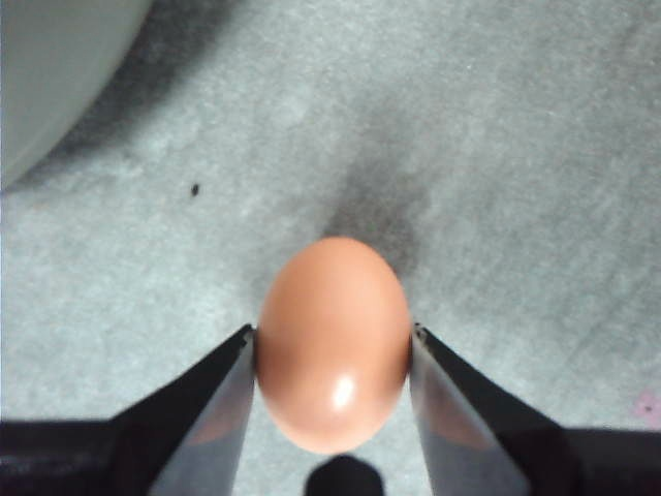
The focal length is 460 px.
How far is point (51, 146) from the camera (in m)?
0.119
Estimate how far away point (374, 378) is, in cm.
11.1
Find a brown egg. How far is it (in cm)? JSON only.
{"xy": [334, 331], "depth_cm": 11.0}
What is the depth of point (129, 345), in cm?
15.5
